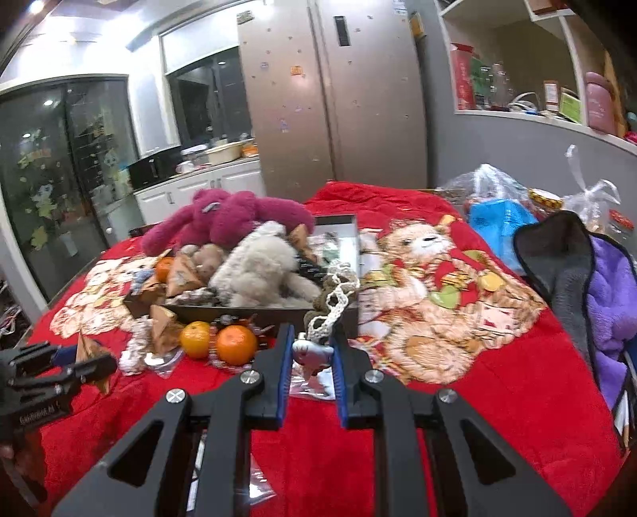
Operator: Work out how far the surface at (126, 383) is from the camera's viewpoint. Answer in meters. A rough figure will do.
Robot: ~0.19 meters.
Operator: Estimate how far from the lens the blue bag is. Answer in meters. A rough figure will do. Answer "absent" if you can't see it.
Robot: ~0.28 meters.
